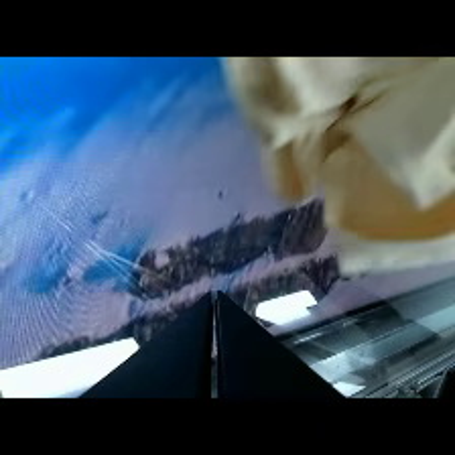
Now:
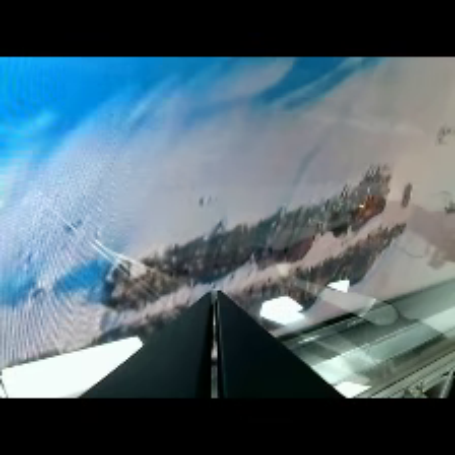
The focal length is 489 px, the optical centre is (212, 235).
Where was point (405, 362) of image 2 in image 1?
[400, 362]
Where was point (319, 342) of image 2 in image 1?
[314, 342]
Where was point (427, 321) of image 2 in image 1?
[421, 322]
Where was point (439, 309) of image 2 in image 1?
[433, 310]
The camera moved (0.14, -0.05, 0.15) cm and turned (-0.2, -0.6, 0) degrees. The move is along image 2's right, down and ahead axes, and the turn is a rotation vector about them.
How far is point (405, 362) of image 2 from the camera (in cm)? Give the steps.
In image 1: (400, 362)
Lens distortion: small
With the camera's turn undone = (400, 362) rotated by (0.2, 0.6, 0) degrees = (406, 361)
Disparity in x = 406 - 405 = 1 px, too small to triangulate
Depth ≈ 60.4 cm
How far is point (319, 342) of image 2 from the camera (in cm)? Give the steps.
In image 1: (314, 342)
Lens distortion: small
With the camera's turn undone = (314, 342) rotated by (0.2, 0.6, 0) degrees = (319, 340)
Disparity in y = 340 - 342 = -2 px, too small to triangulate
Depth ≈ 46.7 cm
